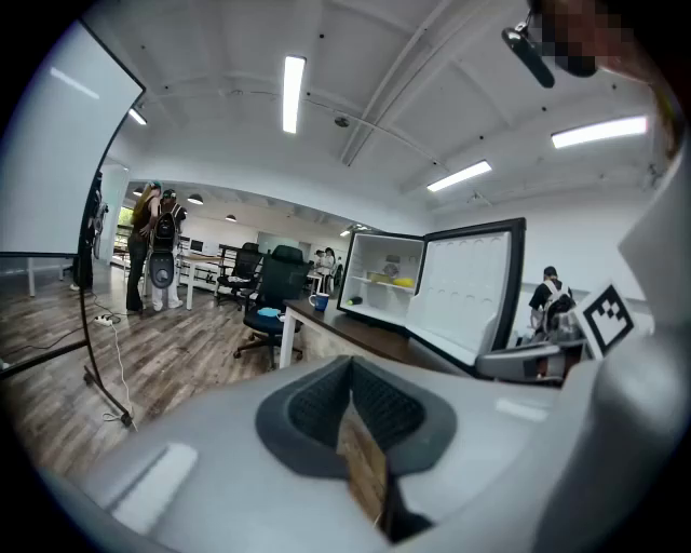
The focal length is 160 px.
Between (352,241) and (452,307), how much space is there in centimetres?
61.3

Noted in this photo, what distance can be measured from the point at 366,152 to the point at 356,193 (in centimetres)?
96.0

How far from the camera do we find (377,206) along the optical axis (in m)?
3.832

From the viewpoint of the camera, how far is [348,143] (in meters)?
2.710

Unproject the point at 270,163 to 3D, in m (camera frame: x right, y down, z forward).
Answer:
(-1.676, -2.377, 2.859)

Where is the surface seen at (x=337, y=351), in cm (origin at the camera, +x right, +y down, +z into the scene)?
(-14.9, 94.8, 190.4)

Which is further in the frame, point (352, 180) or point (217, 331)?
point (352, 180)

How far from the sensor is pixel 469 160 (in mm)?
2198

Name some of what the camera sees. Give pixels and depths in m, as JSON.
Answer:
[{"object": "black office chair", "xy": [274, 287], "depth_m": 1.666}]

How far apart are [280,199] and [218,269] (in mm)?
1884

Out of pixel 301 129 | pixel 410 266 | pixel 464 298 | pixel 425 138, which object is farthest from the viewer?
pixel 301 129

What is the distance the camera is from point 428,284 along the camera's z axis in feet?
2.098

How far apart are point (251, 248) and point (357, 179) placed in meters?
2.856

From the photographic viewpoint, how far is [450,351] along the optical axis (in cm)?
42.2

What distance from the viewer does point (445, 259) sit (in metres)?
0.575

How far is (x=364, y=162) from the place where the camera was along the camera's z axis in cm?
326.9

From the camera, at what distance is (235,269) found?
106.93 inches

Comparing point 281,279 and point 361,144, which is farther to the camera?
point 361,144
